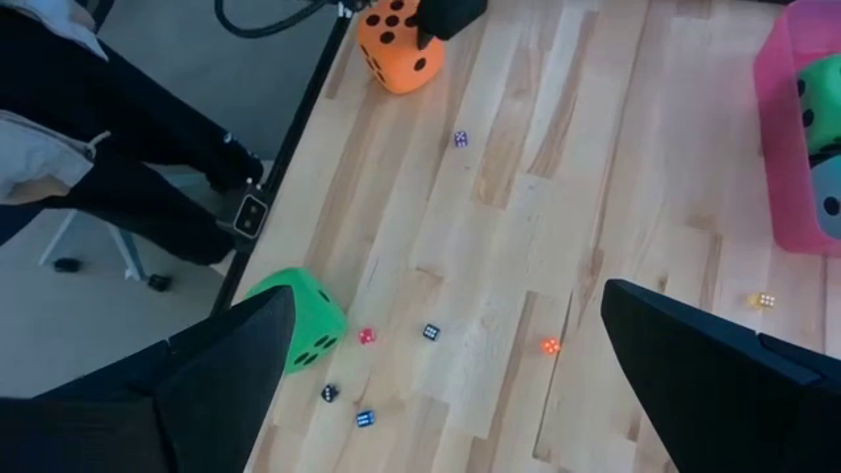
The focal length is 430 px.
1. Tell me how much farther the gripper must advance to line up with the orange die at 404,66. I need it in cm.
42.4 cm
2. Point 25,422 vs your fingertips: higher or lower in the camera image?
lower
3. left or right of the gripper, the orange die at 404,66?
left
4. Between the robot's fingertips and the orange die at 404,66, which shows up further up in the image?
the orange die at 404,66
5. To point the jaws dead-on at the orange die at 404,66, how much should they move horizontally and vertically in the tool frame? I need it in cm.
2.7 cm to the left and 6.3 cm up
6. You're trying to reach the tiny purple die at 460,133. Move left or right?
right
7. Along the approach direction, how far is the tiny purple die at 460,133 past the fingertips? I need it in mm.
426 mm
